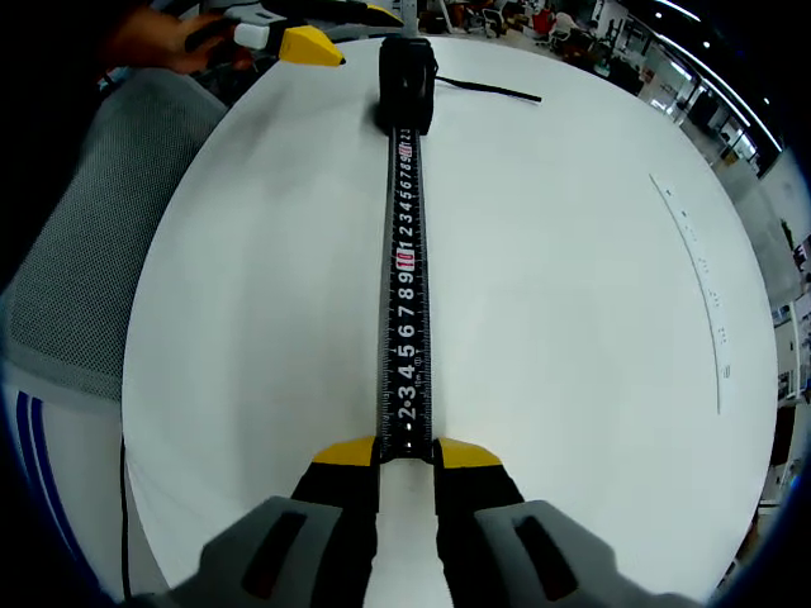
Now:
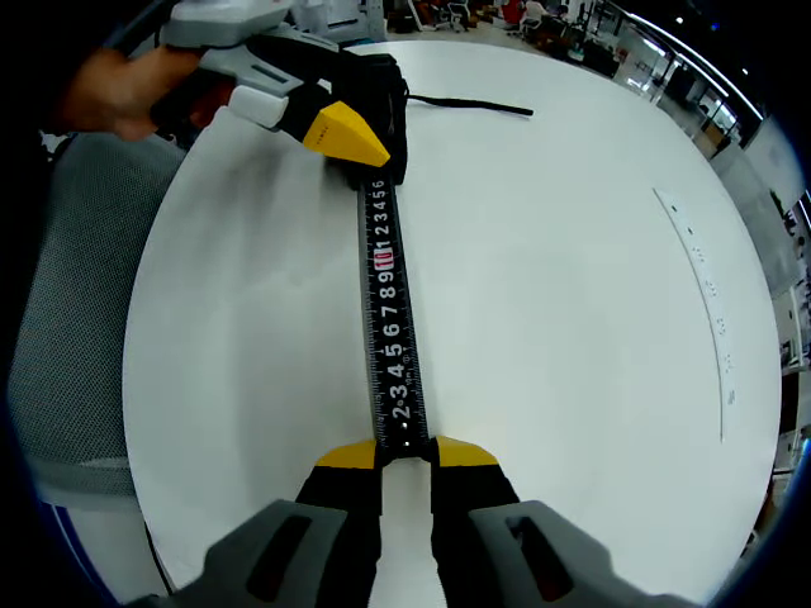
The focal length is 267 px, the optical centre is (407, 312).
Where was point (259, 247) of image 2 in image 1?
[302, 168]
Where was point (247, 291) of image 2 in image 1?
[288, 198]
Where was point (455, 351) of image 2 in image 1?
[466, 245]
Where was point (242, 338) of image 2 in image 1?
[278, 231]
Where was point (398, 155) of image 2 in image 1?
[425, 113]
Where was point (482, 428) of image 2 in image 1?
[489, 310]
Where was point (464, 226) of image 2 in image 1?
[476, 165]
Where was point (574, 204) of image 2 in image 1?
[570, 165]
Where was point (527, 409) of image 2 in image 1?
[530, 301]
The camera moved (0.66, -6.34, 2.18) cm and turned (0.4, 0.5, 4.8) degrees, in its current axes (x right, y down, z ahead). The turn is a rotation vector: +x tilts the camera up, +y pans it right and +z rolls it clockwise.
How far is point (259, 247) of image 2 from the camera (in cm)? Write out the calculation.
In image 1: (302, 168)
Lens distortion: too large to triangulate
Estimated depth: about 16.2 cm
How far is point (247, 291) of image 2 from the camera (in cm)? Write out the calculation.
In image 1: (288, 198)
Lens distortion: too large to triangulate
Estimated depth: about 15.2 cm
